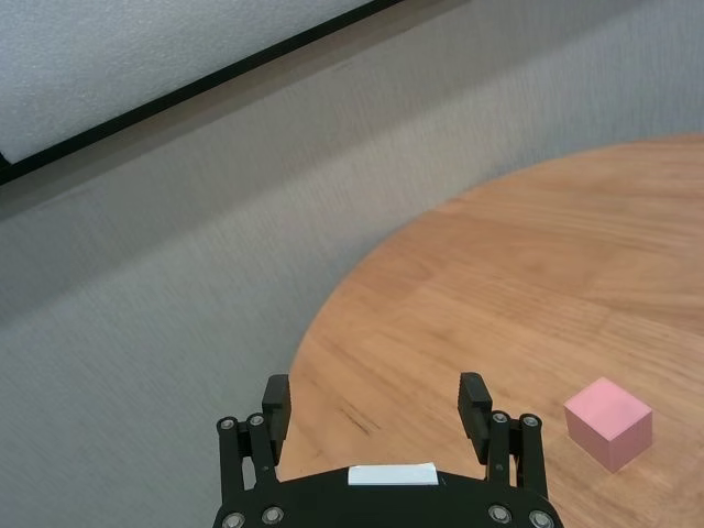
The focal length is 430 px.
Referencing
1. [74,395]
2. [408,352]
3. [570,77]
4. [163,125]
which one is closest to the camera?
[408,352]

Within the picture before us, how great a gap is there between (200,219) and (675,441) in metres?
0.437

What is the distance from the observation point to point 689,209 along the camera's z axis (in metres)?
0.380

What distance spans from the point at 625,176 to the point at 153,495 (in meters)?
0.699

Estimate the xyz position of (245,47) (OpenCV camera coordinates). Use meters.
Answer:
(-0.096, -0.210, 0.408)

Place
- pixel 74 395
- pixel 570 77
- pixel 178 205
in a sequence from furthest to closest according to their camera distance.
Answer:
pixel 570 77, pixel 74 395, pixel 178 205

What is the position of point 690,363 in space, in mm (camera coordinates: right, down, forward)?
(214, 59, 266)

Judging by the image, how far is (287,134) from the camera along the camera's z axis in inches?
18.38

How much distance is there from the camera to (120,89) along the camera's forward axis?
383 mm

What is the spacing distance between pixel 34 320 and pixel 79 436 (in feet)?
0.521

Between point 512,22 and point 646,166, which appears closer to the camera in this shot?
point 646,166

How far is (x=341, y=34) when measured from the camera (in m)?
0.448

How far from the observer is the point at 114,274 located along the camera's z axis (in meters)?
0.455

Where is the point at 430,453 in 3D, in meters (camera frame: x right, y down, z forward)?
(0.055, 0.122, 0.282)

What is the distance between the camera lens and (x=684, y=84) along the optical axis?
639mm

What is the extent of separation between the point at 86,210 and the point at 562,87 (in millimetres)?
592

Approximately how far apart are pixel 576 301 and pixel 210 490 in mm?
540

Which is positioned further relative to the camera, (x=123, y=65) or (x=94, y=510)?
(x=94, y=510)

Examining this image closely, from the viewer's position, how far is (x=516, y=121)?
56.3 centimetres

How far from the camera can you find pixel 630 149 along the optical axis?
500mm

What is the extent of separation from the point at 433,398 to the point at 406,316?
0.103m

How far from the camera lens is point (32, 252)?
0.419m
